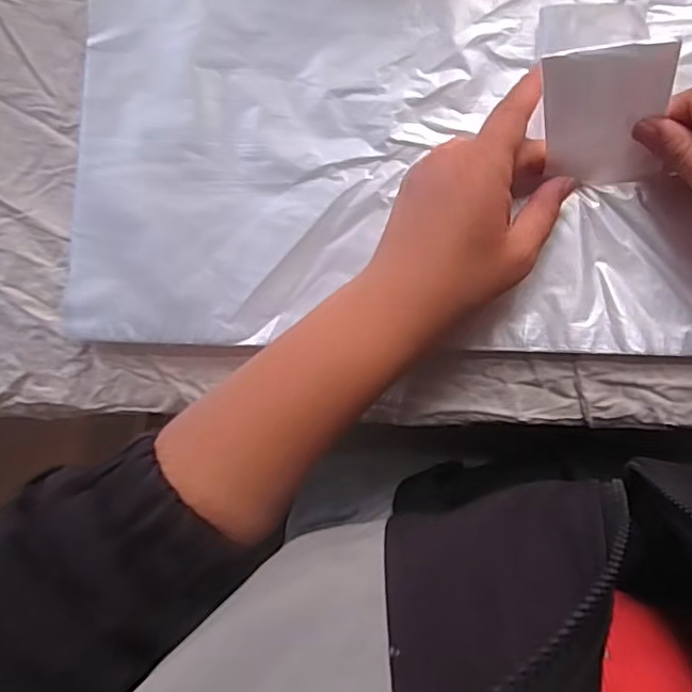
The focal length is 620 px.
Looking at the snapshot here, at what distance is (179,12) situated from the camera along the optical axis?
1.117ft

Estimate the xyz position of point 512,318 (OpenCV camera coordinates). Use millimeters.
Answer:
(89, -17, 313)

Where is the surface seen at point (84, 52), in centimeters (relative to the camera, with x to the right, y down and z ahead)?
(-14.5, -17.1, 35.8)

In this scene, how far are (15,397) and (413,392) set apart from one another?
22.9cm

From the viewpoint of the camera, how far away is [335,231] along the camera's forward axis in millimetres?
333

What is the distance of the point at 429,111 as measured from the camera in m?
0.31

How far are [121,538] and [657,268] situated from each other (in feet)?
0.87

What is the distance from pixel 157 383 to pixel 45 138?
0.510ft

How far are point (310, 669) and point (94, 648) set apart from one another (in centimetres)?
8.7

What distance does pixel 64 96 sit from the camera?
0.37 metres

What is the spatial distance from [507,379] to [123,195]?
0.23 m

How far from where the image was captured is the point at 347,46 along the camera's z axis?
0.32m

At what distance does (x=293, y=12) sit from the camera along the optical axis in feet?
1.08

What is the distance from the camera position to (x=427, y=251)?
26.7cm

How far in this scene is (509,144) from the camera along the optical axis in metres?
0.26

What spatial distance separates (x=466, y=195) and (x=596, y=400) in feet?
0.46

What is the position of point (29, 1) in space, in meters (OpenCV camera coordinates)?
(-0.182, -0.206, 0.368)

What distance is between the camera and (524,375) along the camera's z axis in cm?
32.6
